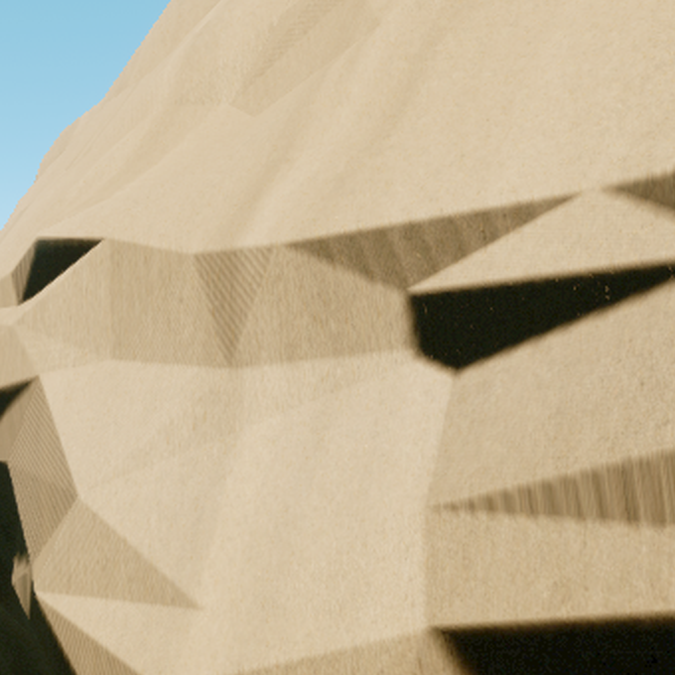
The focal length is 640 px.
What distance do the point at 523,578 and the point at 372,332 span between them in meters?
1.11

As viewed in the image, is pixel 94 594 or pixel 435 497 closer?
pixel 435 497

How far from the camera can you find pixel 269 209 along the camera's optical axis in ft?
9.74

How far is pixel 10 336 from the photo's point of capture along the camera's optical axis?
3.86 m

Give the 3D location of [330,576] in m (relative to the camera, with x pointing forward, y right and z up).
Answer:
(2.20, -0.03, -0.86)

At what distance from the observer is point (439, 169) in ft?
8.54

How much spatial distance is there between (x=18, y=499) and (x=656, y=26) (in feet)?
12.7

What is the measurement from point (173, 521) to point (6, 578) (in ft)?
10.9

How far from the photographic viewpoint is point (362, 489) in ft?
7.61

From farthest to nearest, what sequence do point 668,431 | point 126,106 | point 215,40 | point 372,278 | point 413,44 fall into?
point 126,106 → point 215,40 → point 413,44 → point 372,278 → point 668,431

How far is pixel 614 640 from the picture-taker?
5.62 feet

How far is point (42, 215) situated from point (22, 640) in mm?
5474

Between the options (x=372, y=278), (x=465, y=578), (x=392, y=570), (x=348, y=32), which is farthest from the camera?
(x=348, y=32)

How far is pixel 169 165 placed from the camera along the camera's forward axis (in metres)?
4.27

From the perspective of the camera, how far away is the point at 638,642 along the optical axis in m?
1.68

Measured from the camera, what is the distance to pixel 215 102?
486 cm

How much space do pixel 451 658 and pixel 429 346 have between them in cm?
113

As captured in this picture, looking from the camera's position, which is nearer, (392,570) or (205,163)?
(392,570)

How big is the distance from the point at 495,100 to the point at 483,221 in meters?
0.64

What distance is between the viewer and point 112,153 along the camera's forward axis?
187 inches

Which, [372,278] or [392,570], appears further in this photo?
[372,278]

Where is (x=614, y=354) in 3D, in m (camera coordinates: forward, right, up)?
(1.95, 0.76, -0.07)

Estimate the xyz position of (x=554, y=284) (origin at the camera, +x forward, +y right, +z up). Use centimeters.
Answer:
(218, 66, 14)
